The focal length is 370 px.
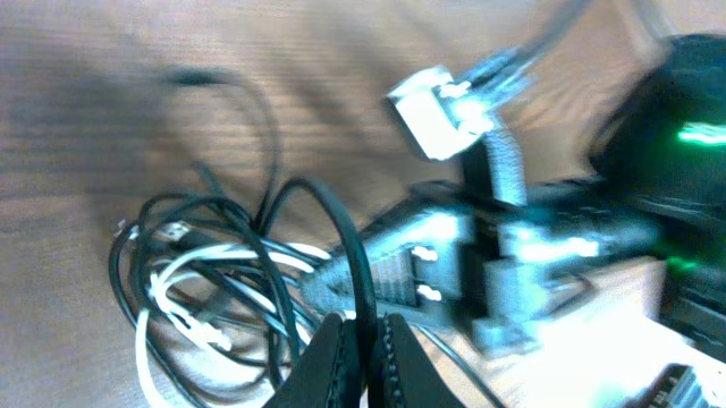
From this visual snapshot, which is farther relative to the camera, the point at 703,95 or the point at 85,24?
the point at 85,24

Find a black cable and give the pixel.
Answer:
(355, 248)

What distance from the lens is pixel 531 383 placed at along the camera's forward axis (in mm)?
389

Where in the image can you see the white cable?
(143, 345)

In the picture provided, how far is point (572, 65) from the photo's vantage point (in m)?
0.631

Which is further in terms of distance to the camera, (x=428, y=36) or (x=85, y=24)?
(x=428, y=36)

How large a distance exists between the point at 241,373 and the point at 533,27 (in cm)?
64.1

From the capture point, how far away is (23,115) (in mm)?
232

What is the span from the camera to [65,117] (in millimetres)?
243

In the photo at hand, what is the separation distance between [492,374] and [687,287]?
0.235 m

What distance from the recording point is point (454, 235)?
17.7cm

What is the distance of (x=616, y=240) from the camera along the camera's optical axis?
7.16 inches

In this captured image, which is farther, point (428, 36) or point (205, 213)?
point (428, 36)

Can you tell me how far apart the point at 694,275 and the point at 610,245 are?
0.119 feet

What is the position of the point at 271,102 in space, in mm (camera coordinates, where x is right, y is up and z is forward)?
(-83, 90, 323)

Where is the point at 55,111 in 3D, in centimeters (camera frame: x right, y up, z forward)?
(-20.6, 6.2, 24.1)

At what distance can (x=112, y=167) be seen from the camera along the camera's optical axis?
249 millimetres

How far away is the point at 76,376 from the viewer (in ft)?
0.698

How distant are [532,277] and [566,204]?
0.160 feet
